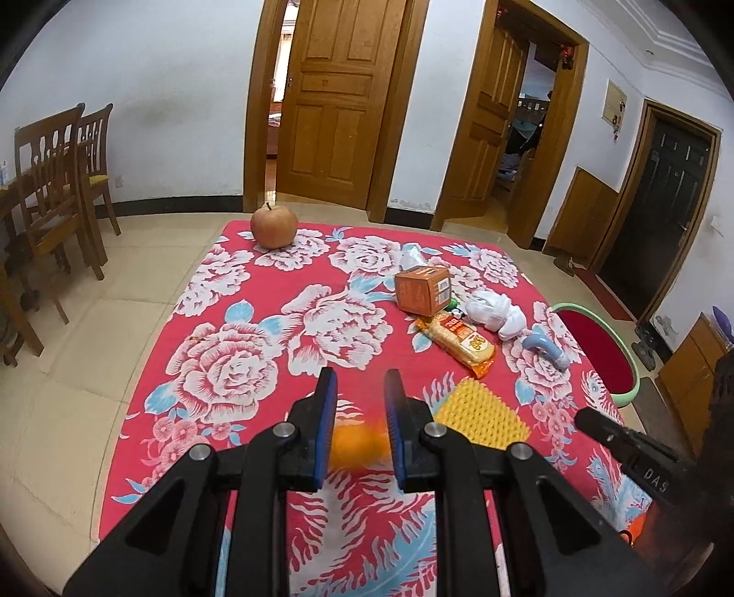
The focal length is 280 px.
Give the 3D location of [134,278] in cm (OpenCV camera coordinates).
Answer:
(-119.4, -13.2, 110.7)

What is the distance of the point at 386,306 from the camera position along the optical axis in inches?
13.35

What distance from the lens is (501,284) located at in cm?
44.0

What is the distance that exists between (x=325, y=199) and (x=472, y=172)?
1271 mm

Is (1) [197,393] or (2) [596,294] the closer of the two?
(1) [197,393]

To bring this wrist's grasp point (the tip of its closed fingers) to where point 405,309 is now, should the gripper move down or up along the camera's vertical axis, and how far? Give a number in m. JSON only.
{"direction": "up", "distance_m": 0.028}

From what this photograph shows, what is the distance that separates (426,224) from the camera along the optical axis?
1976 mm

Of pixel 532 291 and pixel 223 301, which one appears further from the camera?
pixel 532 291

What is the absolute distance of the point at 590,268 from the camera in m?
2.223

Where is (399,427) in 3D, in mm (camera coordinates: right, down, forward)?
(11, 39, 82)

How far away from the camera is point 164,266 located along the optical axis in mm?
1216

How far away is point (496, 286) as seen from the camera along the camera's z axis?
0.427 metres

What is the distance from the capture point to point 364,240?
0.469 meters

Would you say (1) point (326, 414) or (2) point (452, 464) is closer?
(2) point (452, 464)

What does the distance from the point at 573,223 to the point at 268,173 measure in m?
2.888

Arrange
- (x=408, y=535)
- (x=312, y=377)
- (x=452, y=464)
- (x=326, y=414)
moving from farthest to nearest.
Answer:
(x=312, y=377) > (x=408, y=535) > (x=326, y=414) > (x=452, y=464)

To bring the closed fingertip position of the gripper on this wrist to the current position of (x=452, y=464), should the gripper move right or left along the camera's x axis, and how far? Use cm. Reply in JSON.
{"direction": "right", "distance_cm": 2.3}

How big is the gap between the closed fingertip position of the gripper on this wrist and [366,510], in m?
0.112

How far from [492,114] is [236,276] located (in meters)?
2.433

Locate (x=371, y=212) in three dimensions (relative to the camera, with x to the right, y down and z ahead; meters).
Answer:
(0.055, -0.640, 1.915)

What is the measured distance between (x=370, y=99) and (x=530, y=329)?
1873mm

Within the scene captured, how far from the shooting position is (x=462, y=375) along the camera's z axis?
0.270 metres

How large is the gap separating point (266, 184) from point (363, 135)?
98.9cm

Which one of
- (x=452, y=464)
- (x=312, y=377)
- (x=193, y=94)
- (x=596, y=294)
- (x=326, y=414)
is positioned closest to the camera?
(x=452, y=464)

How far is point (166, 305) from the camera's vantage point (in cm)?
102.6

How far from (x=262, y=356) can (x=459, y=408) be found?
184mm

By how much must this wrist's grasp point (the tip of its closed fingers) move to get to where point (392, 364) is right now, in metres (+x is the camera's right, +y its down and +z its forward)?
(0.029, 0.024, 0.140)
